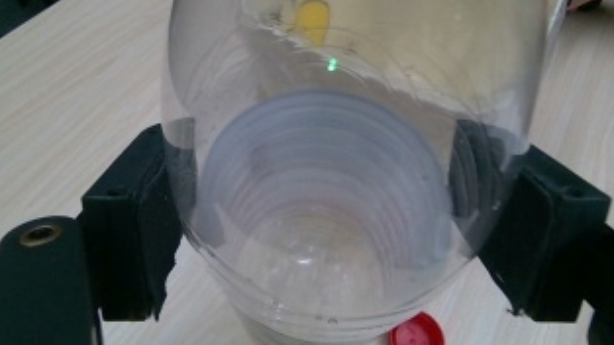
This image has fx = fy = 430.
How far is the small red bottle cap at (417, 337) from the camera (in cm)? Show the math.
Real size ≈ 3.2 cm
Edge pixels: (389, 337), (442, 337)
Apparent size = 442 - 389 = 53 px
Distance = focal length * real size / apparent size = 430 * 3.2 / 53 = 26.0 cm
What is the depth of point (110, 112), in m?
0.369
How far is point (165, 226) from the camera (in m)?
0.082
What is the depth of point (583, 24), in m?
0.439
